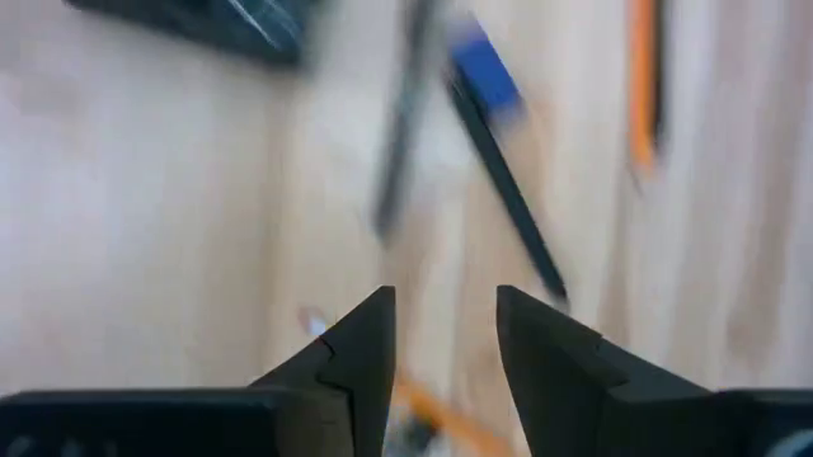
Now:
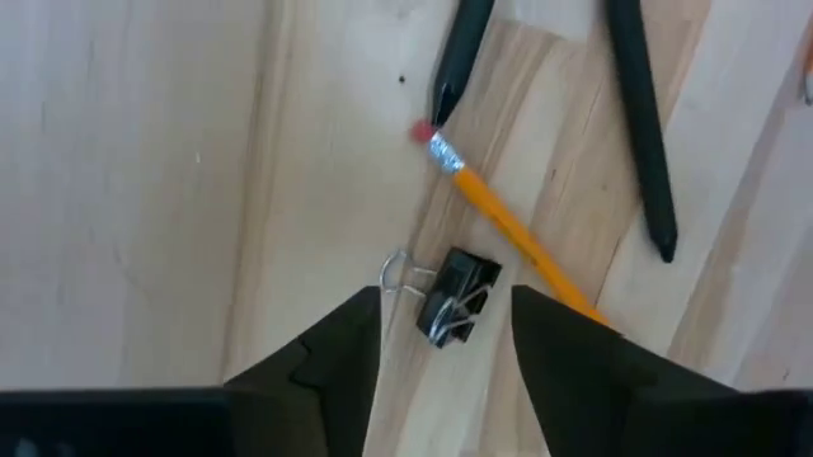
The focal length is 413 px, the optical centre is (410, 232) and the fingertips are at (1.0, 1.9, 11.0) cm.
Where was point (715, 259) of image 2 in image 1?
[606, 308]
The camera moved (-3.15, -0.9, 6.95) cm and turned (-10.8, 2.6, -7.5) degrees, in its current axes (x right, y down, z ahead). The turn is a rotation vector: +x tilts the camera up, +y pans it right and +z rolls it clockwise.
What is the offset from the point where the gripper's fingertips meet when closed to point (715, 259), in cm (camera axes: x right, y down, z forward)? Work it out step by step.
Match in image 1: (606, 308)
Lens distortion: small
With the camera's turn undone = (606, 308) rotated by (10.8, -2.6, 7.5) degrees = (574, 251)
Parallax in x = 574 - 715 = -141 px
Pixels from centre = 574 - 410 = 164 px
Depth = (focal length * move right - pixels from centre * move ahead) / parallax = (413 * (-3.15) - 164 * 6.95) / (-141) = (-1300.95 - 1139.8) / (-141) = -2440.75 / (-141) = 17.3 cm
Right of the camera ~ 13.0 cm
Down from the camera ~ 1.1 cm
Offset = (right, down, depth) - fingertips = (13.0, 1.1, 17.3) - (1.0, 1.9, 11.0) = (12.0, -0.8, 6.3) cm
Between the fingers? no
